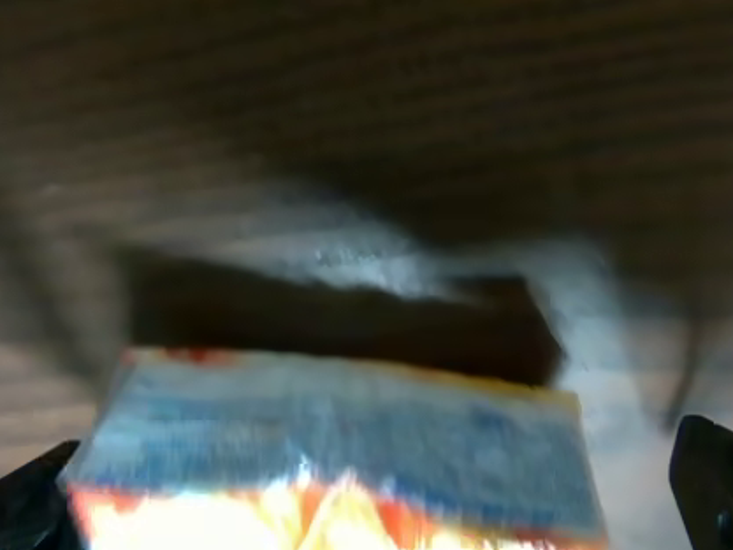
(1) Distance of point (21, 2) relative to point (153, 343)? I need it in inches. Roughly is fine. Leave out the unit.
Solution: 2
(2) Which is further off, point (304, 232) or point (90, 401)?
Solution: point (90, 401)
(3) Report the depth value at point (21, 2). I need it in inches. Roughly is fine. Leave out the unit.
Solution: 3
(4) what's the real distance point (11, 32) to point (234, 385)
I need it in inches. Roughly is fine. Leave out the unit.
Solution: 2
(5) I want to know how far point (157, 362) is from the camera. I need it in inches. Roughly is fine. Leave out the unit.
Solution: 3
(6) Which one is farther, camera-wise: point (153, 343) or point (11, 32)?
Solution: point (153, 343)
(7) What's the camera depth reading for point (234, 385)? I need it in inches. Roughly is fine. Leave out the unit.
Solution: 3
